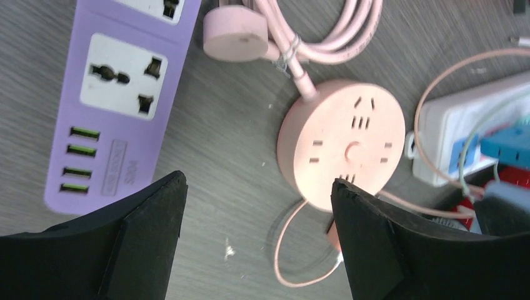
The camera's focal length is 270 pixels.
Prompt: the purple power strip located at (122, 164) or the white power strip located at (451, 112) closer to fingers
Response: the purple power strip

